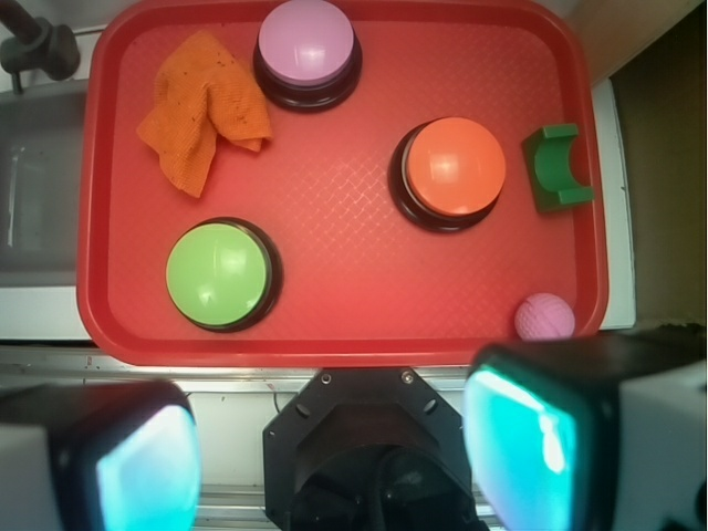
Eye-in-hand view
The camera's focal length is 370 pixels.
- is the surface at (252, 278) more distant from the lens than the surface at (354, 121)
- No
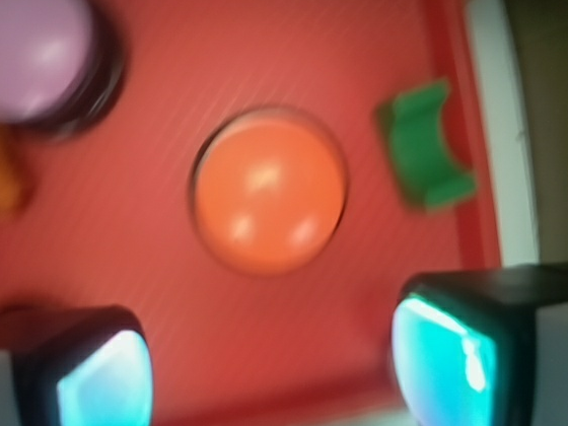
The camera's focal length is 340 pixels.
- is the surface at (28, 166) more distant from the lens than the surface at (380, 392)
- No
